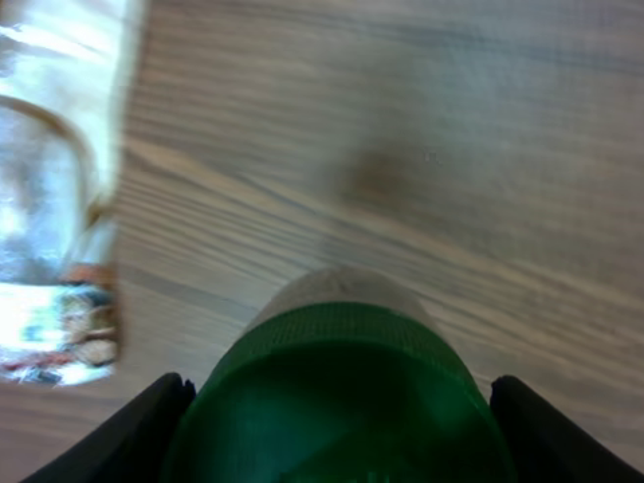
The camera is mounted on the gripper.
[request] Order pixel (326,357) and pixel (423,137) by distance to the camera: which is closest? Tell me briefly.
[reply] Between pixel (326,357) and pixel (423,137), the one more in the foreground is pixel (326,357).
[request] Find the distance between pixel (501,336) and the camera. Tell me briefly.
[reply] The distance from the camera to pixel (501,336) is 9.1 in.
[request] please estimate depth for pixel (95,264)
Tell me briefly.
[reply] From where the picture was taken, pixel (95,264) is about 9.7 in away.
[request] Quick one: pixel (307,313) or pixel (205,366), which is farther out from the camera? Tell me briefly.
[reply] Between pixel (205,366) and pixel (307,313), the one lying at greater depth is pixel (205,366).
